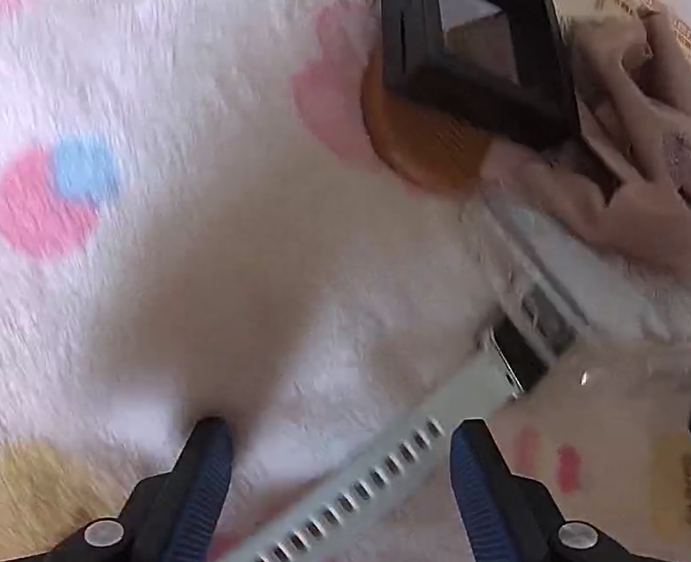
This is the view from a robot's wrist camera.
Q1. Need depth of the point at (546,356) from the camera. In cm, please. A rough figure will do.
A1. 13

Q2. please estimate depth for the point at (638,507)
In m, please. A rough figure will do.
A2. 0.14

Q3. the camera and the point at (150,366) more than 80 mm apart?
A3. Yes

